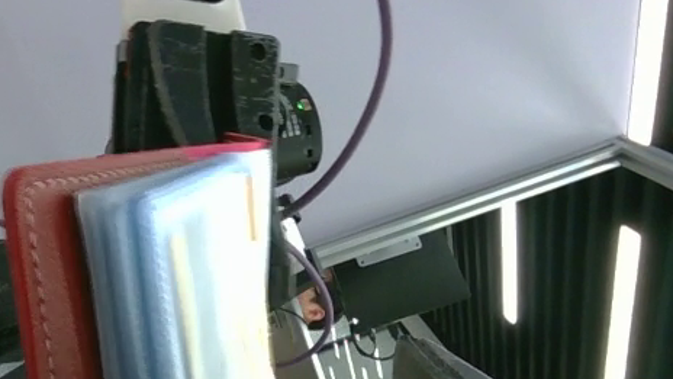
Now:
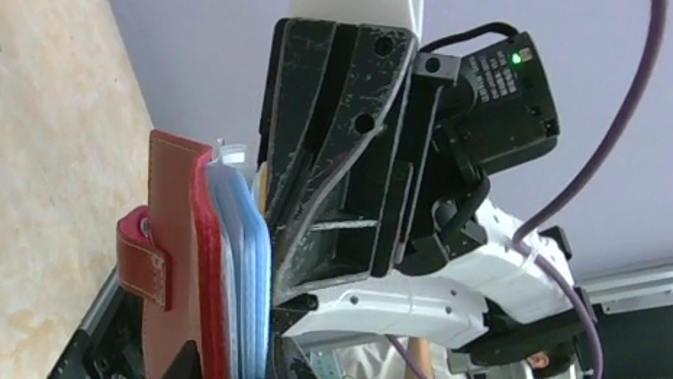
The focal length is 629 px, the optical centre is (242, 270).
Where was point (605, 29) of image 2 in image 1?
[323, 12]
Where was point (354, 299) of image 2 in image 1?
hidden
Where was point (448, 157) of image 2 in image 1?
hidden
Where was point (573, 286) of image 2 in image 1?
[318, 250]
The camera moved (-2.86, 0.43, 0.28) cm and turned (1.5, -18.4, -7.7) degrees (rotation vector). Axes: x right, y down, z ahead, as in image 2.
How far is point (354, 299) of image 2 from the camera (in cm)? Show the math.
Match in image 1: hidden, so can't triangulate
Estimated depth ≈ 51.7 cm
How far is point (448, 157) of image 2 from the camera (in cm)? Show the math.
Match in image 1: hidden, so can't triangulate
Estimated depth ≈ 35.2 cm
